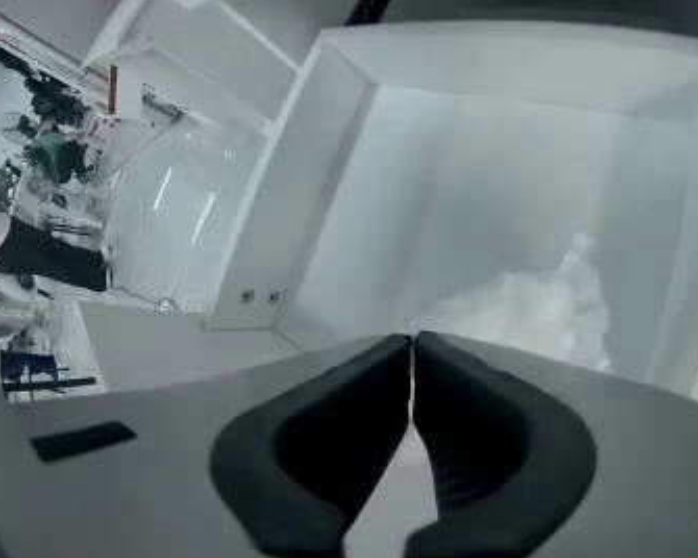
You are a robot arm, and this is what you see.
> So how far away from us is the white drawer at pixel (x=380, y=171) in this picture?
27.8 centimetres
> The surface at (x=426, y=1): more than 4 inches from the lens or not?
yes
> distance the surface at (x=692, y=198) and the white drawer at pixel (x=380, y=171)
25.2 centimetres
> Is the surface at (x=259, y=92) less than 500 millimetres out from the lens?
no
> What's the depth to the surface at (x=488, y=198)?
21.7 centimetres
